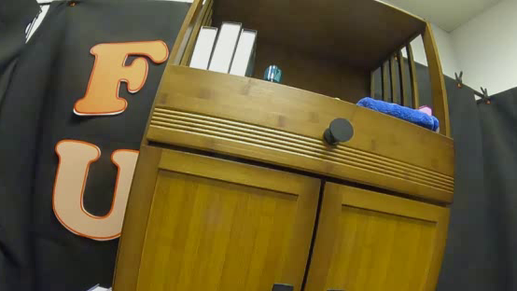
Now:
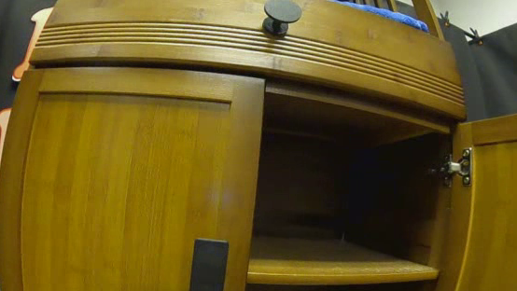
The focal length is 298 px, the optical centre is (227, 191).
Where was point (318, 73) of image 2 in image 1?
[355, 176]
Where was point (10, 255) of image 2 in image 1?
[127, 287]
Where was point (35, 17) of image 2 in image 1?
[95, 51]
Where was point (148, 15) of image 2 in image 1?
[243, 116]
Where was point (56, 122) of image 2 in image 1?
[173, 195]
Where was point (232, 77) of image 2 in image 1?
[300, 176]
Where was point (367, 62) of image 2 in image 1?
[388, 165]
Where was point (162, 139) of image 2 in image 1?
[253, 216]
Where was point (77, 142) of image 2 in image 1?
[192, 212]
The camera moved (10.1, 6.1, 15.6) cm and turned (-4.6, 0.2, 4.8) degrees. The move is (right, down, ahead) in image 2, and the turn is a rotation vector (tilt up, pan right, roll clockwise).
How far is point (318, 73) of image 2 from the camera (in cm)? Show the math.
Same point in image 1: (355, 176)
Lens distortion: too large to triangulate
Estimated depth ≈ 28.4 cm
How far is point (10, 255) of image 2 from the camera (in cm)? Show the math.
Same point in image 1: (127, 287)
Lens distortion: too large to triangulate
Estimated depth ≈ 26.0 cm
